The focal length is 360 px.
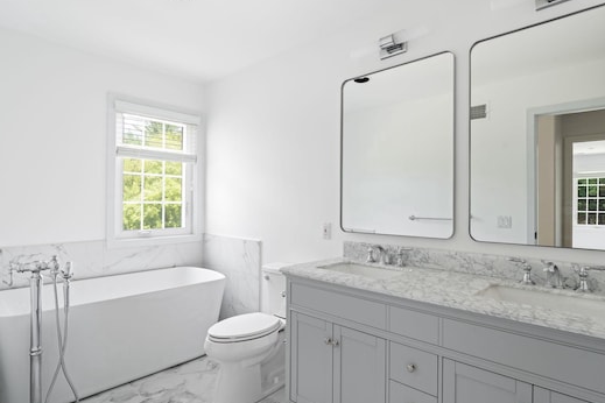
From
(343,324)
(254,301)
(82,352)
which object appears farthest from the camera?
(254,301)

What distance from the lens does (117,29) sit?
2726mm

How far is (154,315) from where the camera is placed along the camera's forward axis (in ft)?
9.00

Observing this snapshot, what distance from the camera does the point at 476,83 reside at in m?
1.84

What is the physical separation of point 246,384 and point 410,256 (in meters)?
1.33

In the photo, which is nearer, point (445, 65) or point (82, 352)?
point (445, 65)

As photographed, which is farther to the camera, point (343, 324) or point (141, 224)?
point (141, 224)

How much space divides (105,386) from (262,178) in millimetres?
1878

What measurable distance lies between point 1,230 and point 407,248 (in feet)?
9.55

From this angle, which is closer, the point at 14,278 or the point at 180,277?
the point at 14,278

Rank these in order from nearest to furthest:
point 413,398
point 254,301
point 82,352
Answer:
point 413,398, point 82,352, point 254,301

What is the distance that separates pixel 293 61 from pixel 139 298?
214cm

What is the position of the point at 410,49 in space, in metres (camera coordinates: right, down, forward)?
(0.66, -0.92, 2.12)

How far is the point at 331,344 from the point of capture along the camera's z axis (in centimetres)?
177

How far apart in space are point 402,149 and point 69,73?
9.08 feet

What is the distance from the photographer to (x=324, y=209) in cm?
263

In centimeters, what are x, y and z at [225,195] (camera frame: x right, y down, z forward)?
(-76, -6, 362)

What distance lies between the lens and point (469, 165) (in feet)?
6.13

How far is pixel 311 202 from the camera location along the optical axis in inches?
107

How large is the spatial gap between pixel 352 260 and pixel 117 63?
108 inches

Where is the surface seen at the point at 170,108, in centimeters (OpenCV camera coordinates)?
(-130, -92, 366)

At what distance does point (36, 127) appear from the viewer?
2924 millimetres

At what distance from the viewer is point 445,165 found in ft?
6.45
